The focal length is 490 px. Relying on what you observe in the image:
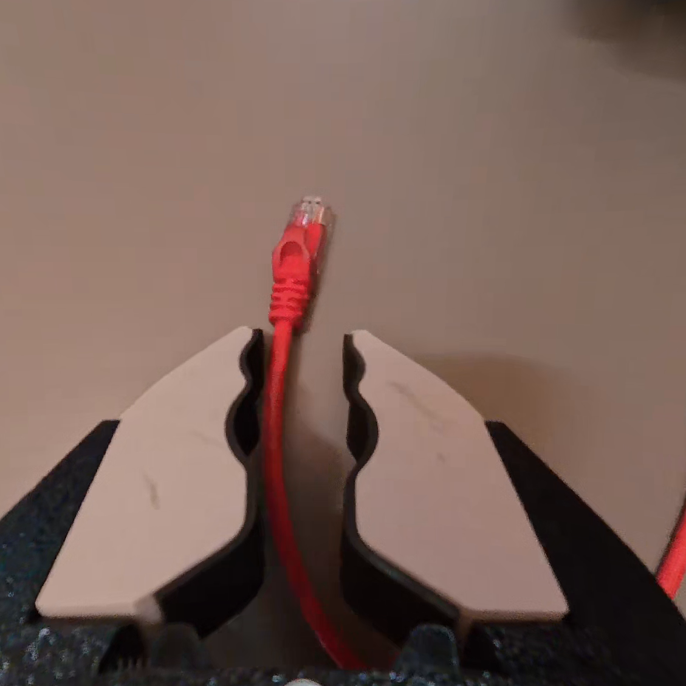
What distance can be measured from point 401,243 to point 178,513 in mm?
112

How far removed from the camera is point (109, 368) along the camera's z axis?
13.9cm

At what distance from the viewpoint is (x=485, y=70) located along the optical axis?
0.176 metres

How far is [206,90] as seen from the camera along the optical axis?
164mm

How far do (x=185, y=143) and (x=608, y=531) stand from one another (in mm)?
154

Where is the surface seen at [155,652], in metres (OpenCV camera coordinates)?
(-0.022, 0.036, 0.053)

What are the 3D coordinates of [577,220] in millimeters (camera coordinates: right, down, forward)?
(73, -38, 166)

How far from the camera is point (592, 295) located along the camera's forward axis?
0.525 feet

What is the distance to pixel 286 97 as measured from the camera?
6.56 inches

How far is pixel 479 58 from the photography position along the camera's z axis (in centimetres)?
17.7

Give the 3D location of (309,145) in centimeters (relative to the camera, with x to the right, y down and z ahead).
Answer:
(-1.2, -6.3, 16.3)

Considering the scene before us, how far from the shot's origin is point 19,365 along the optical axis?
136mm

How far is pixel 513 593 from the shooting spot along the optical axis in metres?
0.064

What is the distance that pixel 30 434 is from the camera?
0.431 ft
